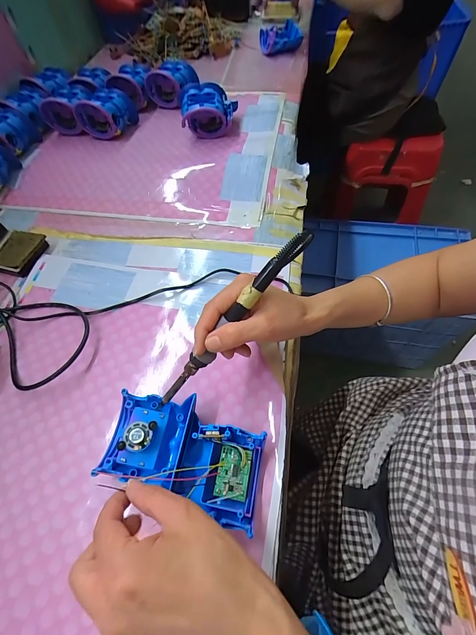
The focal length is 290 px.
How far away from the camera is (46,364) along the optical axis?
37.1cm

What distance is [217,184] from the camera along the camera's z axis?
1.641 feet

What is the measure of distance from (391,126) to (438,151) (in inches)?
6.96

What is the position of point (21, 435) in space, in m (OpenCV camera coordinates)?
(-0.242, 0.132, 0.326)

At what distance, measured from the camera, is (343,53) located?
88.7 cm

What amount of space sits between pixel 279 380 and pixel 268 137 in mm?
469

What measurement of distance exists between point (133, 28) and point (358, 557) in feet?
3.92

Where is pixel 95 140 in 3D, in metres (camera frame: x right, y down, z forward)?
(-0.287, -0.357, 0.588)

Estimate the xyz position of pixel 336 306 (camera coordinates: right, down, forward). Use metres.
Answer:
(0.097, -0.011, 0.288)

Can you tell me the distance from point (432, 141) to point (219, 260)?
0.96 meters

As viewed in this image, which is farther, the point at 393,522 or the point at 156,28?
the point at 156,28

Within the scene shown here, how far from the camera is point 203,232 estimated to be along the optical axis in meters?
0.47

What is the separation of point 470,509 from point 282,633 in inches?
5.23

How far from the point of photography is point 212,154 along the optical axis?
52.9 cm

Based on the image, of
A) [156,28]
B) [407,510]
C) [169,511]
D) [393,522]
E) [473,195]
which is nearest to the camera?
[169,511]

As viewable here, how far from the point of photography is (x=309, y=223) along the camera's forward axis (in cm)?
92.2

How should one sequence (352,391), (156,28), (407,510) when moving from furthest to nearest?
(156,28) → (352,391) → (407,510)

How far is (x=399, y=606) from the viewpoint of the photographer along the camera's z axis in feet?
0.97

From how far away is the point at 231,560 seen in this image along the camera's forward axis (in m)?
0.18

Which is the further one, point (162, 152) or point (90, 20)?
point (90, 20)

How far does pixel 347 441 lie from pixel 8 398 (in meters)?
0.45

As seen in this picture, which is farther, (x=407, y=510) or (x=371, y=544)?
(x=371, y=544)

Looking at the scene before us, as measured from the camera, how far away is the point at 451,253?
0.33 m
